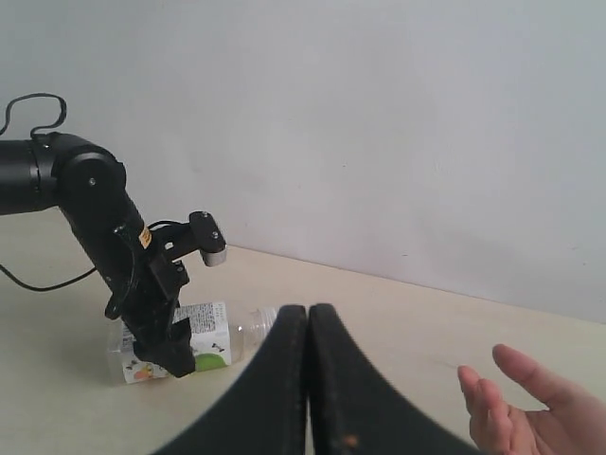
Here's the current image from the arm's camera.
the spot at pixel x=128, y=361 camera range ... 485 millimetres
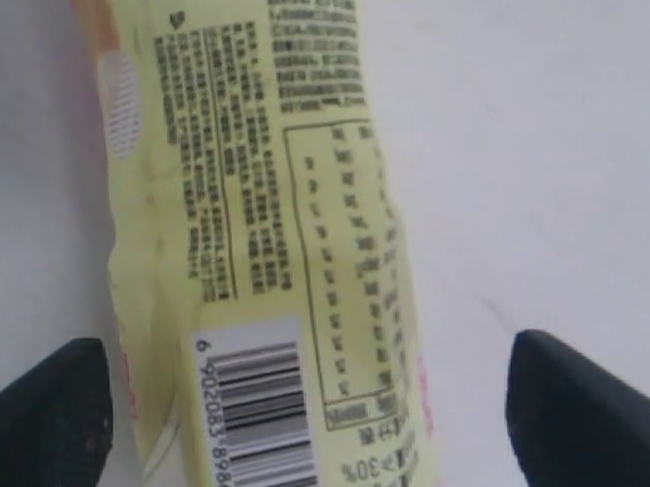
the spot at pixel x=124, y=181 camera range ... 113 millimetres
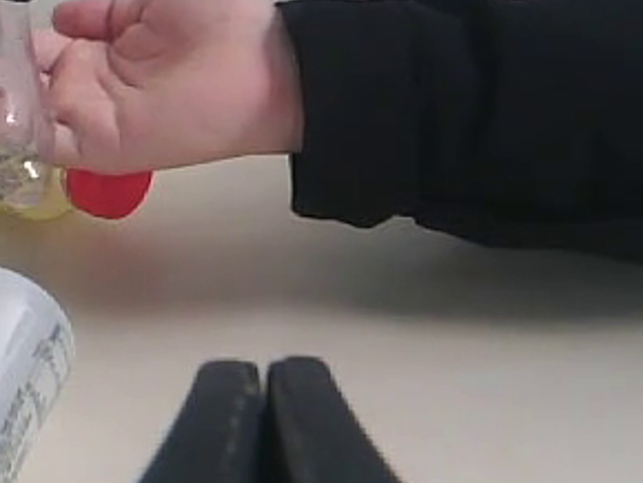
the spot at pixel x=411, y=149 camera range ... 376 millimetres
